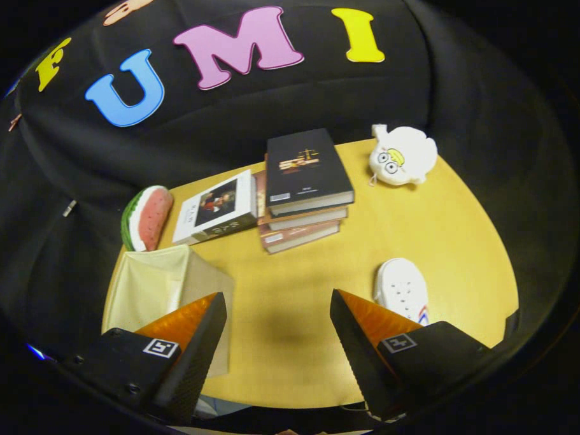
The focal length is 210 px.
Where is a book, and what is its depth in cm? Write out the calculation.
Pixel: (307, 179)
Endpoints: (266, 179), (343, 164)
Size in pixels = sqrt((343 - 266)^2 + (179 - 164)^2) = 78 px
Real size ≈ 16.7 cm
Depth = focal length * real size / size in pixels = 210 * 16.7 / 78 = 45.0 cm
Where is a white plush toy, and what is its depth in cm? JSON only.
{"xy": [403, 155], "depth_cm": 41.6}
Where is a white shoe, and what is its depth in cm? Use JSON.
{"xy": [401, 292], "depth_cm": 27.7}
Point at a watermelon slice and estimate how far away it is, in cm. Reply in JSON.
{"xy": [146, 211], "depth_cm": 56.7}
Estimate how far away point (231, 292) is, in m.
0.408
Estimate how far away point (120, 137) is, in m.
0.633
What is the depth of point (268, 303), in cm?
38.3
